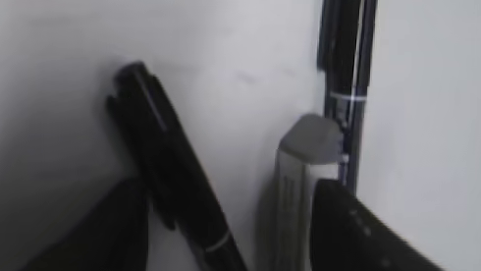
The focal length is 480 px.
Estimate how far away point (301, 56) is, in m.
0.14
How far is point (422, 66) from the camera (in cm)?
15.4
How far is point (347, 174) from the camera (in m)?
0.14
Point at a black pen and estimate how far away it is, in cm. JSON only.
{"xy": [140, 109], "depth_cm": 11.0}
